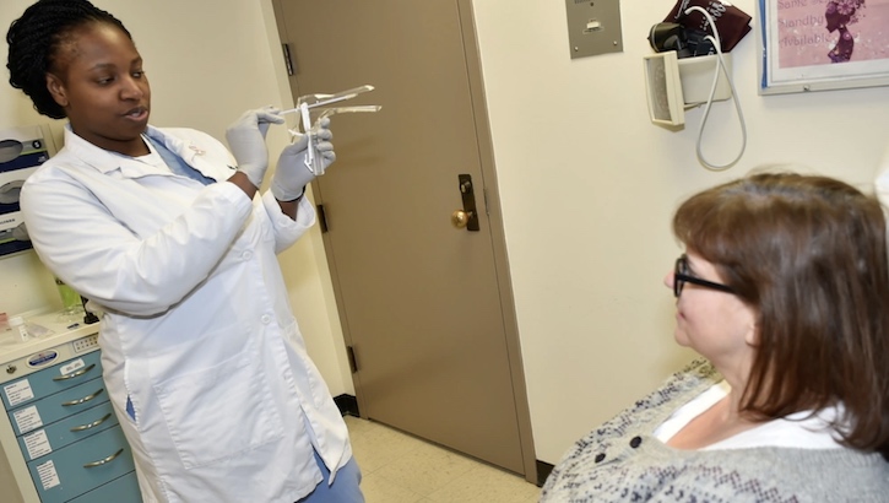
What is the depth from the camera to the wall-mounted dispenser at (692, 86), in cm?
146.6
